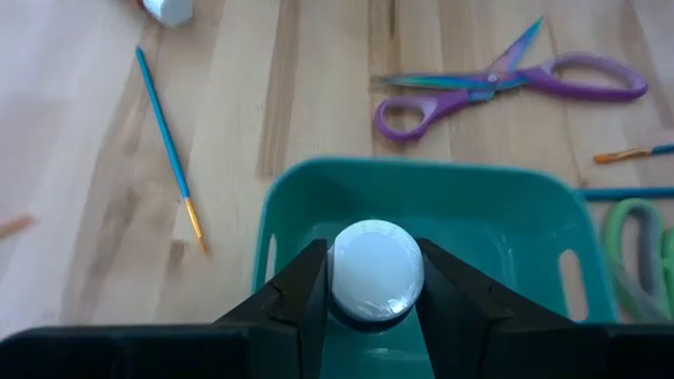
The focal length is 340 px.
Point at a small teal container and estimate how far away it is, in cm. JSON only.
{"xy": [501, 215], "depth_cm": 19.9}
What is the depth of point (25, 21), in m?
0.254
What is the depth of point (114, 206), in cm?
20.9
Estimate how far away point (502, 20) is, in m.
0.286
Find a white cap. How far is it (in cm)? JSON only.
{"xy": [375, 261], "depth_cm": 8.9}
